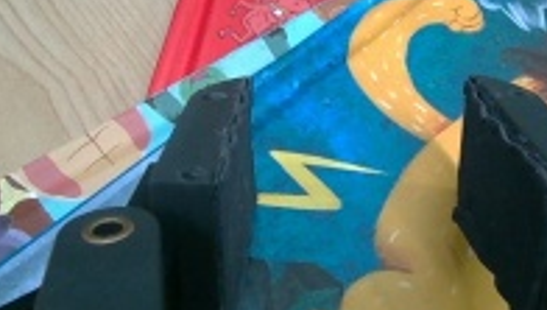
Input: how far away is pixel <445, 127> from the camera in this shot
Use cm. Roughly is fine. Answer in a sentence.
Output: Judging by eye, pixel <445, 127> is 12 cm from the camera.
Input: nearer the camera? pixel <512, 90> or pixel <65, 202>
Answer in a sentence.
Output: The nearer to the camera, of pixel <512, 90> and pixel <65, 202>, is pixel <512, 90>.
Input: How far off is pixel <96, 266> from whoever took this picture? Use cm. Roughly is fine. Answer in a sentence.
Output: The photo places pixel <96, 266> at a depth of 6 cm.
